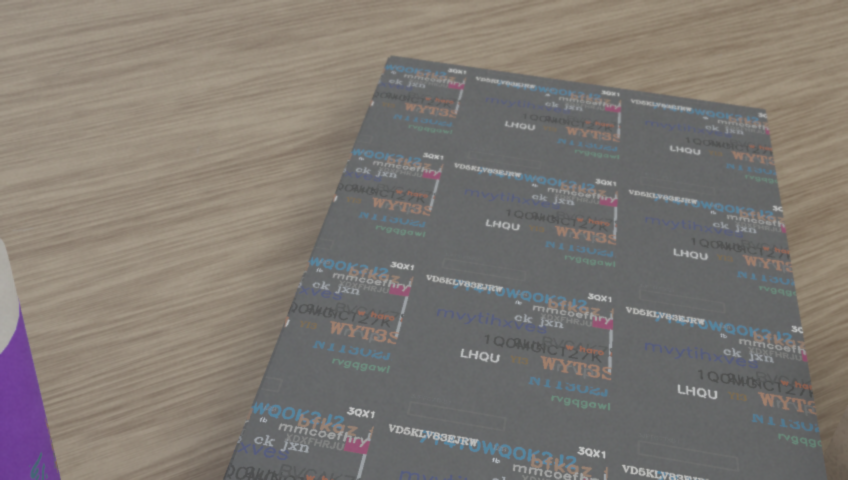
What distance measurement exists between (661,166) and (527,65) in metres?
0.10

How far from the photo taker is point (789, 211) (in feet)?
1.21

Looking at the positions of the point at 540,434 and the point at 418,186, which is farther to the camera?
the point at 418,186

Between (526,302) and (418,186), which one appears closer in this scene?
(526,302)

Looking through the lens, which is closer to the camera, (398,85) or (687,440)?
(687,440)

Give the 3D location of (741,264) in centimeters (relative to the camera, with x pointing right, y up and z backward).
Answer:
(9.5, -0.7, -31.7)

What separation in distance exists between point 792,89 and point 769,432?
0.21m

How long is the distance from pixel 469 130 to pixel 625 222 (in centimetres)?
6.7

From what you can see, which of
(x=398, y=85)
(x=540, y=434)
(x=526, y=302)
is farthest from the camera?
(x=398, y=85)

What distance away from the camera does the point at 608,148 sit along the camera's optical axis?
1.185 feet

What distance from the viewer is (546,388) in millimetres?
273

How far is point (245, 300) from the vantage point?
31.5 cm

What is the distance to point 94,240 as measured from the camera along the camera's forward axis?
0.33 metres

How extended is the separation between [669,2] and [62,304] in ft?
1.02

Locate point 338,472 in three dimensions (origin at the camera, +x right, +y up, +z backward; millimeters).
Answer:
(-20, -54, -247)

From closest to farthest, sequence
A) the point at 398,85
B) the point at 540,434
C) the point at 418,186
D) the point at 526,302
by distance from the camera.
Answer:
the point at 540,434, the point at 526,302, the point at 418,186, the point at 398,85

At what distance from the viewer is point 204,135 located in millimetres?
380

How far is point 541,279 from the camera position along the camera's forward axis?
306mm

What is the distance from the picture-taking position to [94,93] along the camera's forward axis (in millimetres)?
396

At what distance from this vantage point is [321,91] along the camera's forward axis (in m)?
0.41

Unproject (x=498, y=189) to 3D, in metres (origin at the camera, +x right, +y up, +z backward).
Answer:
(0.024, 0.016, -0.338)

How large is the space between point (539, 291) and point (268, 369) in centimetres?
8.1

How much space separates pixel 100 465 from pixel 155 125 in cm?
15.4
